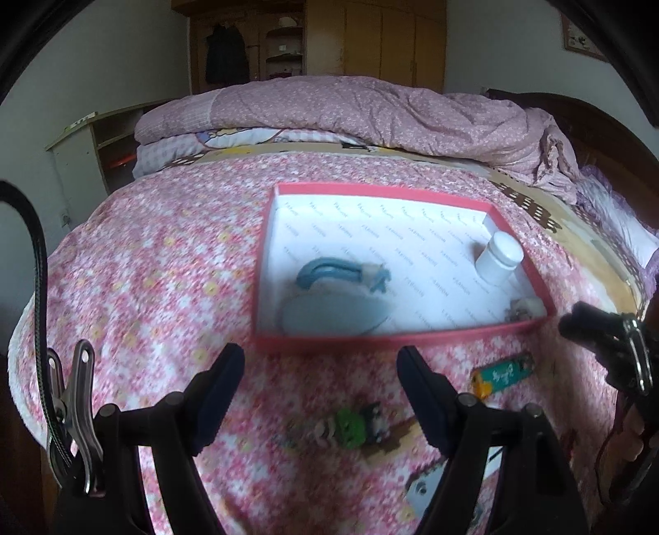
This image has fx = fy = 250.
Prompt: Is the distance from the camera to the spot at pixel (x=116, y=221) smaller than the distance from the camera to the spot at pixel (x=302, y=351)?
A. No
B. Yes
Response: A

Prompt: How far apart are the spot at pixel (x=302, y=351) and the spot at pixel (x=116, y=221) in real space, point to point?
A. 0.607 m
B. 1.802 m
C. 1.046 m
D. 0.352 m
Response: D

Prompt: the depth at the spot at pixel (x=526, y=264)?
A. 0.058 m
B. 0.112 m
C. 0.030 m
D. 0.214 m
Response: D

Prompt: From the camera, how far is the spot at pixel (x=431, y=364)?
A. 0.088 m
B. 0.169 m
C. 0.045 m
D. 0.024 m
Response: B

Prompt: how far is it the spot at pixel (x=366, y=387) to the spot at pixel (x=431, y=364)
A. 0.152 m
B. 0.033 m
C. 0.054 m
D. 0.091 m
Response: C

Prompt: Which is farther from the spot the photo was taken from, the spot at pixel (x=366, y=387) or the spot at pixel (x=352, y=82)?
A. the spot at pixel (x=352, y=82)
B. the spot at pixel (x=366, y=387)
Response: A

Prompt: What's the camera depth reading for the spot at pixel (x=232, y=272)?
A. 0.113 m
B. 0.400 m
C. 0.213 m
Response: C

